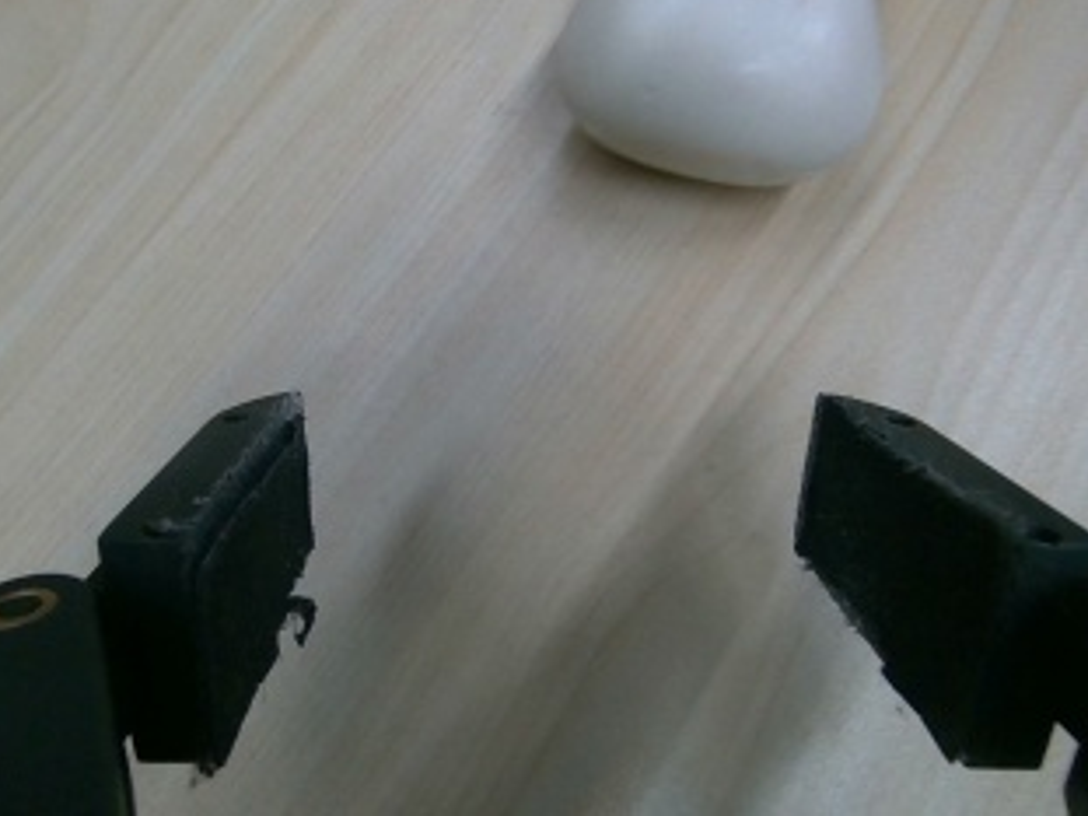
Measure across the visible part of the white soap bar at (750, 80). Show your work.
True span ≈ 5.0 cm
Opposite edges: (557, 80), (883, 80)
Span in pixels = 883 - 557 = 326 px
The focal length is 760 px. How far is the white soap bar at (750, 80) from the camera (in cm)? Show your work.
Distance = focal length · true span / span in pixels = 760 · 5.0 / 326 = 11.7 cm
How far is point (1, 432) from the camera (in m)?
0.14
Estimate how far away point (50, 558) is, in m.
0.13
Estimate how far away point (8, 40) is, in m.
0.16
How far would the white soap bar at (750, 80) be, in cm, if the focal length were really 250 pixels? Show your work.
Distance = focal length · true span / span in pixels = 250 · 5.0 / 326 = 3.8 cm
